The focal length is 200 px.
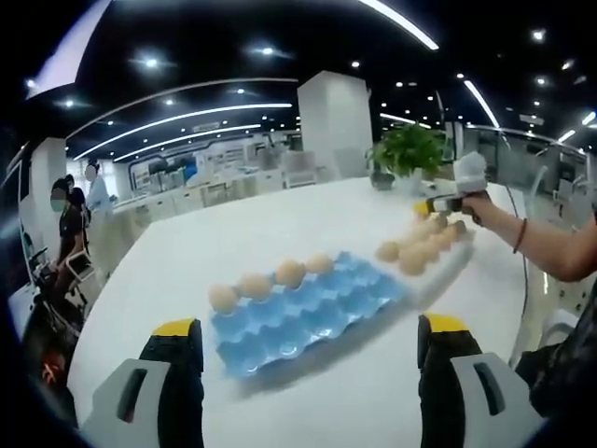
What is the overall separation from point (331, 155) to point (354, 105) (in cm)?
116.5

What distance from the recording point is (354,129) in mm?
3425

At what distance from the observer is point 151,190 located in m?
4.207

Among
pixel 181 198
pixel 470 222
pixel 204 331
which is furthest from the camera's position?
pixel 181 198

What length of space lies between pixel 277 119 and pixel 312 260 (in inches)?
225.68

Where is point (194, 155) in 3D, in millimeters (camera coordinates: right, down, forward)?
(-3051, -1942, 4540)

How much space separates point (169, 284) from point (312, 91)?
4072 mm

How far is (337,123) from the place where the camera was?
3.263 m

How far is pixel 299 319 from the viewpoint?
0.665ft

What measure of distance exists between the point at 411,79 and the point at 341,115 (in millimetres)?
2150

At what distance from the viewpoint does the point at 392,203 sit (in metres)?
0.704

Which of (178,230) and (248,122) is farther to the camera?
(248,122)

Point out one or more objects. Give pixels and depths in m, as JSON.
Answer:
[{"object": "white table", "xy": [224, 252], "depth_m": 0.456}, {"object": "blue egg tray", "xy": [308, 313], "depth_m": 0.211}]

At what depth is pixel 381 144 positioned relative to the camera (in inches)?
34.09

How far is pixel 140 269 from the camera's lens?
0.388m

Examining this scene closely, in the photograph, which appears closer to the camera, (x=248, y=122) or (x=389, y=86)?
(x=389, y=86)

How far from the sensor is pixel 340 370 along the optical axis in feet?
0.542

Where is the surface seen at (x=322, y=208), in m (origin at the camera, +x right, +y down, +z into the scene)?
(0.058, -0.066, 0.723)
